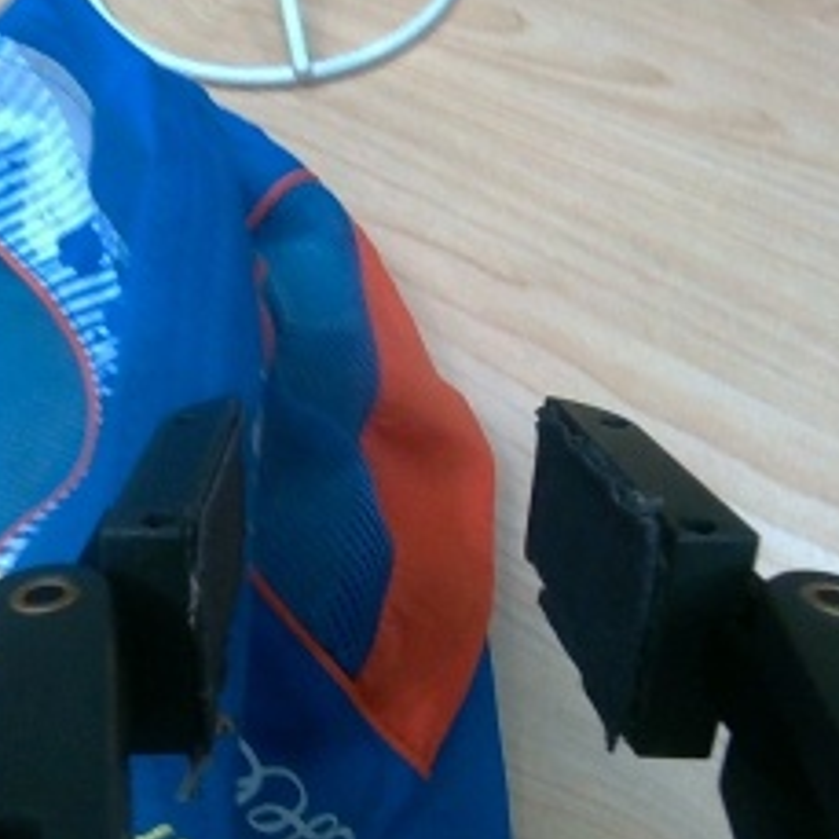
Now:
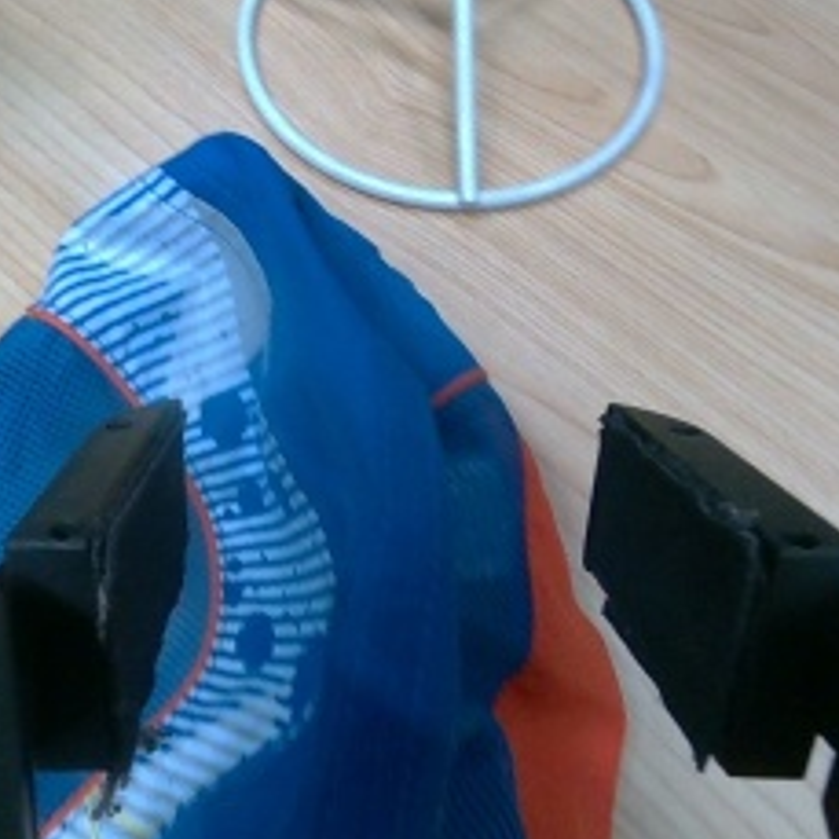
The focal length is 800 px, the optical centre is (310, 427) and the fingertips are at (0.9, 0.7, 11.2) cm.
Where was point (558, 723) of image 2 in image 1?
[423, 465]
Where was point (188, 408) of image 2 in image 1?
[43, 246]
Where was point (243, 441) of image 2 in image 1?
[101, 267]
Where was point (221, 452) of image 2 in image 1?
[82, 278]
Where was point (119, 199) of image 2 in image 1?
out of view
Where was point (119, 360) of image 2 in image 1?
out of view
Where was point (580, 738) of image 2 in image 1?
[448, 485]
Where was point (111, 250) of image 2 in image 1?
out of view
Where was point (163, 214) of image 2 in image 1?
out of view
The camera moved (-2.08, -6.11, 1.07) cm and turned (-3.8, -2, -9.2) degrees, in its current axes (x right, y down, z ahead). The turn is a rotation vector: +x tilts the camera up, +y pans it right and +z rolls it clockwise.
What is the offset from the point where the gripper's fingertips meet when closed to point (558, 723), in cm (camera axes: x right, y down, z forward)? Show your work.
In image 1: (423, 465)
Lens distortion: small
Corrected for the turn = (423, 465) rotated by (3.8, 2, 9.2) degrees = (448, 432)
Disparity in y = 432 - 723 = -291 px
Pixels from centre = 432 - 427 = 5 px
Depth = (focal length * move down - pixels from centre * move ahead) / disparity = (800 * (-6.11) - 5 * 1.07) / (-291) = (-4888 - 5.35) / (-291) = -4893.35 / (-291) = 16.8 cm
Right of the camera = (x - centre x) * depth / focal length = (558 - 310) * 16.8 / 800 = 5.2 cm
Down from the camera = (y - centre y) * depth / focal length = (723 - 427) * 16.8 / 800 = 6.2 cm
Offset = (right, down, depth) - fingertips = (5.2, 6.2, 16.8) - (0.9, 0.7, 11.2) = (4.3, 5.5, 5.6) cm
Between the fingers? no
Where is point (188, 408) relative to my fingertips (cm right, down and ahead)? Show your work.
In image 1: (43, 246)
Lens distortion: small
Corrected for the turn = (43, 246) rotated by (3.8, 2, 9.2) degrees = (106, 153)
Disparity in y = 153 - 408 = -255 px
Pixels from centre = 153 - 427 = -274 px
Depth = (focal length * move down - pixels from centre * move ahead) / disparity = (800 * (-6.11) - (-274) * 1.07) / (-255) = (-4888 - (-293.18)) / (-255) = -4594.82 / (-255) = 18.0 cm
Right of the camera = (x - centre x) * depth / focal length = (188 - 310) * 18.0 / 800 = -2.7 cm
Down from the camera = (y - centre y) * depth / focal length = (408 - 427) * 18.0 / 800 = -0.4 cm
Offset = (right, down, depth) - fingertips = (-2.7, -0.4, 18.0) - (0.9, 0.7, 11.2) = (-3.6, -1.1, 6.8) cm
Between the fingers? no
